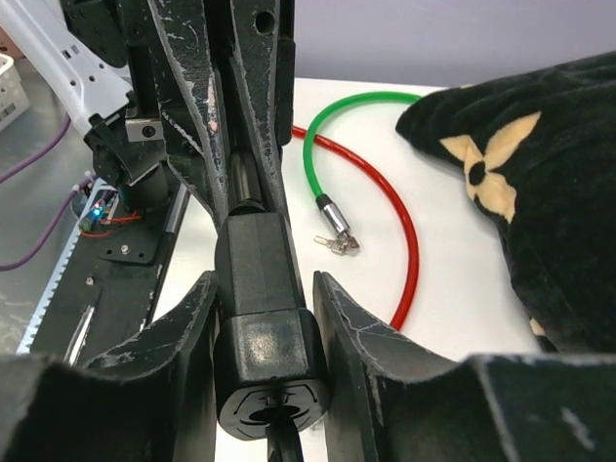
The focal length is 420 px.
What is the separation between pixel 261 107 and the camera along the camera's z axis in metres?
0.144

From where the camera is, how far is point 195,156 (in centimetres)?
17.9

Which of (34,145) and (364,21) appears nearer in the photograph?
(34,145)

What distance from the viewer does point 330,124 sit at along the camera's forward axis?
64.0cm

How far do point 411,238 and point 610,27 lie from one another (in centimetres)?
45.5

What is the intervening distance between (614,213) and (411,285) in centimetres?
19.6

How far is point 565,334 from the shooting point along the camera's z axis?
408mm

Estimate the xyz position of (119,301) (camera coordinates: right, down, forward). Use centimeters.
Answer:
(-21.3, 8.0, 46.2)

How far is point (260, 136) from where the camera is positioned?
0.142m

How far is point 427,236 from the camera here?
0.533m

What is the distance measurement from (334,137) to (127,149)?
0.311m

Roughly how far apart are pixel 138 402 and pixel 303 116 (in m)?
0.627

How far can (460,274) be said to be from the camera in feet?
1.656

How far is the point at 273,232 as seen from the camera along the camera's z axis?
0.407ft

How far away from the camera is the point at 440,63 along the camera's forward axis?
70.7 cm

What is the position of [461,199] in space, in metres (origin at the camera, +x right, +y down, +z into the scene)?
(0.199, -0.041, 0.568)

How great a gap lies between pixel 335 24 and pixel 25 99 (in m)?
0.498

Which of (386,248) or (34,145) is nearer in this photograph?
(386,248)

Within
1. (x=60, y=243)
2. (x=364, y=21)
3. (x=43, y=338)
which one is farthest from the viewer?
(x=364, y=21)

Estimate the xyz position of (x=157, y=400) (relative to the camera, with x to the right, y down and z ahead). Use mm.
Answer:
(-22, 25, 60)

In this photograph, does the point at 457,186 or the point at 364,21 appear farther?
the point at 364,21

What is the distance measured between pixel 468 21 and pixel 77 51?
54.5cm

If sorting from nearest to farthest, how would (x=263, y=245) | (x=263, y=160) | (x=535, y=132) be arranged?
(x=263, y=245) → (x=263, y=160) → (x=535, y=132)
